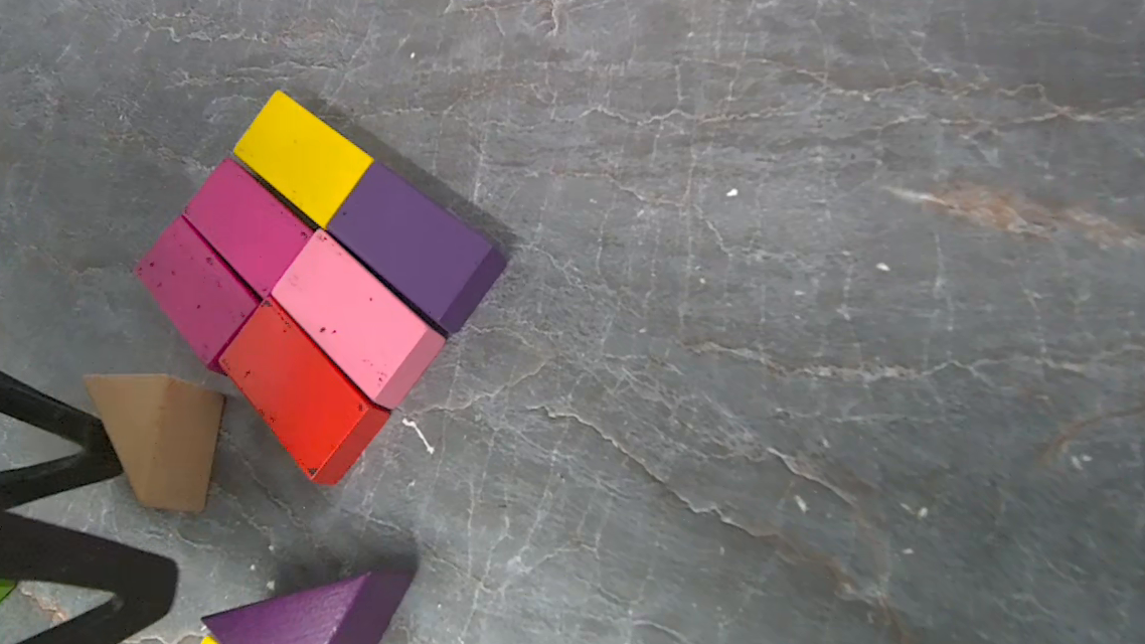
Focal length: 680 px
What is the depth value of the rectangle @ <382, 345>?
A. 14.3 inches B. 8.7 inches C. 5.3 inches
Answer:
B
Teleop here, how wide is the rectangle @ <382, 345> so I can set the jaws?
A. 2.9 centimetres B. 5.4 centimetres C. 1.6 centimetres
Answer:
A
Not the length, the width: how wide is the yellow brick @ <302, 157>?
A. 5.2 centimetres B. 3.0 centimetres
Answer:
B
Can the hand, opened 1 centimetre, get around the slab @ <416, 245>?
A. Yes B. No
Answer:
B
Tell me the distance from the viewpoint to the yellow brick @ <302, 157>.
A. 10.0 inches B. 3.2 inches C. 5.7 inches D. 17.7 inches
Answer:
A
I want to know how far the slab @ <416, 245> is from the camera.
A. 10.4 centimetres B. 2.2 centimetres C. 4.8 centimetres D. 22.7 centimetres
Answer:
D
